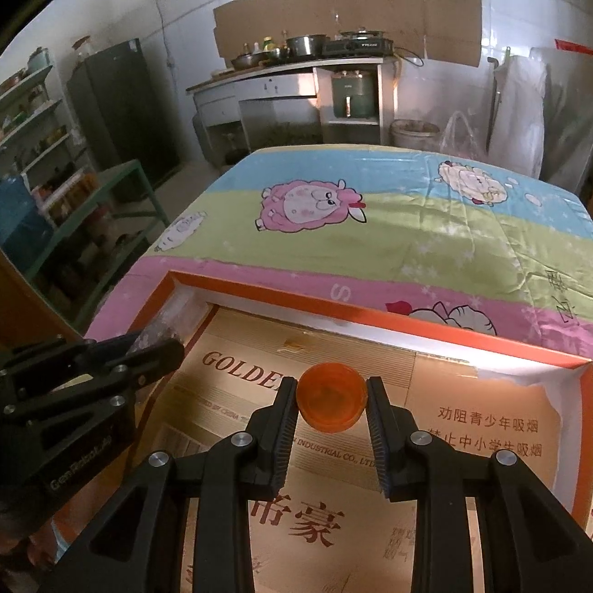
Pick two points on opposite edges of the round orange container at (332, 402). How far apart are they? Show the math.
Physical size ≈ 2.9 cm
Edges: (331, 362), (331, 433)
Apparent size = 433 - 362 = 71 px
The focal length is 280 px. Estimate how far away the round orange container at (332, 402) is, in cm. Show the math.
Distance = focal length * physical size / apparent size = 280 * 2.9 / 71 = 11.4 cm
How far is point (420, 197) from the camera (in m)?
0.27
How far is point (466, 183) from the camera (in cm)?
28.3
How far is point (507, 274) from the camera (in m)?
0.20
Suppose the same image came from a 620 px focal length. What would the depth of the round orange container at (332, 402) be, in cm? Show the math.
Distance = focal length * physical size / apparent size = 620 * 2.9 / 71 = 25.3 cm
